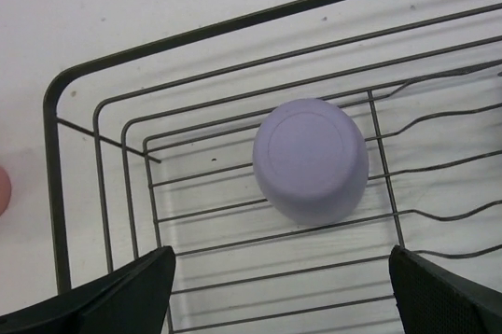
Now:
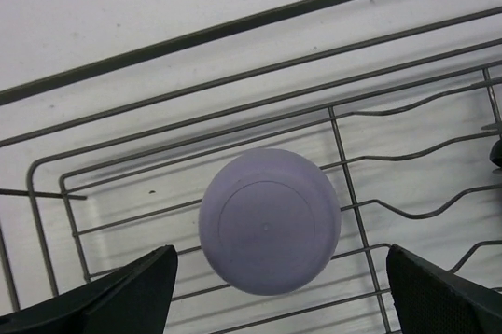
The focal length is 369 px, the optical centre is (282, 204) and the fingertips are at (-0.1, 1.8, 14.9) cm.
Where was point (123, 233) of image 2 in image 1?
[187, 192]
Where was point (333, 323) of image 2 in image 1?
[361, 285]
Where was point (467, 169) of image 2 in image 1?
[496, 154]
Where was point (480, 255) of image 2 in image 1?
out of view
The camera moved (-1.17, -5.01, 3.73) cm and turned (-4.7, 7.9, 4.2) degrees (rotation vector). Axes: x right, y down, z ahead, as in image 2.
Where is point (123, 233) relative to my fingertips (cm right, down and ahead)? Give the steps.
Match in image 1: (187, 192)
Lens distortion: small
Corrected for the turn = (187, 192) rotated by (4.7, -7.9, -4.2) degrees = (128, 170)
Shift in y = 170 - 233 = -63 px
Pixels from centre = 170 - 204 = -34 px
Depth = (focal length * move down - pixels from centre * move ahead) / shift = (369 * (-5.01) - (-34) * 3.73) / (-63) = (-1848.69 - (-126.82)) / (-63) = -1721.87 / (-63) = 27.3 cm
Right of the camera = (x - centre x) * depth / focal length = (123 - 282) * 27.3 / 369 = -11.8 cm
Down from the camera = (y - centre y) * depth / focal length = (233 - 204) * 27.3 / 369 = 2.1 cm
From the fingertips = (right, down, depth) - fingertips = (-11.8, 2.1, 27.3) - (-0.1, 1.8, 14.9) = (-11.7, 0.3, 12.4) cm
If I closed now, would that point be between the fingertips? no
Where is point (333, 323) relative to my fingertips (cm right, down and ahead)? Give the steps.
Match in image 1: (361, 285)
Lens distortion: small
Corrected for the turn = (361, 285) rotated by (4.7, -7.9, -4.2) degrees = (313, 248)
Shift in y = 248 - 323 = -75 px
Pixels from centre = 248 - 204 = 44 px
Depth = (focal length * move down - pixels from centre * move ahead) / shift = (369 * (-5.01) - 44 * 3.73) / (-75) = (-1848.69 - 164.12) / (-75) = -2012.81 / (-75) = 26.8 cm
Right of the camera = (x - centre x) * depth / focal length = (333 - 282) * 26.8 / 369 = 3.7 cm
Down from the camera = (y - centre y) * depth / focal length = (323 - 204) * 26.8 / 369 = 8.6 cm
From the fingertips = (right, down, depth) - fingertips = (3.7, 8.6, 26.8) - (-0.1, 1.8, 14.9) = (3.8, 6.8, 11.9) cm
If I closed now, would that point be between the fingertips? no
